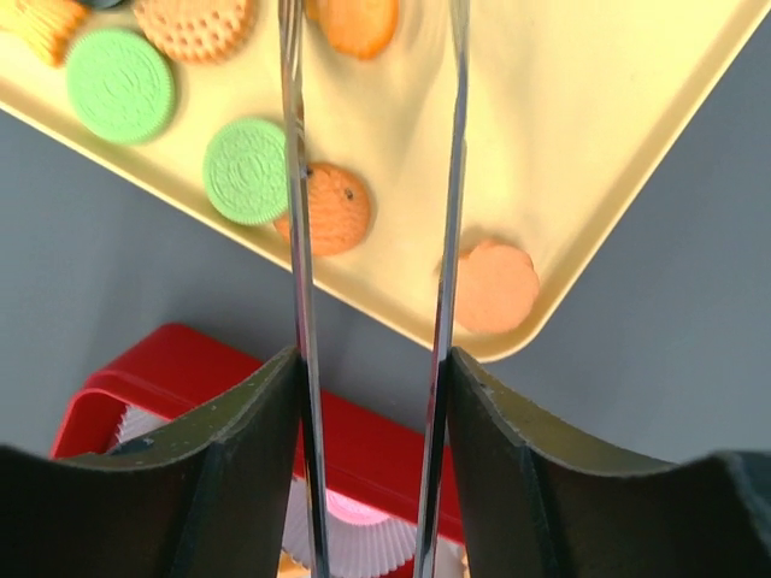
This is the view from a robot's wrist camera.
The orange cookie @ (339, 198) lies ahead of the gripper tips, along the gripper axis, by 8.2 centimetres.
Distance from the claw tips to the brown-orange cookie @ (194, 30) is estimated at 14.7 centimetres.
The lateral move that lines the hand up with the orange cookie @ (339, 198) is 1.6 centimetres left.
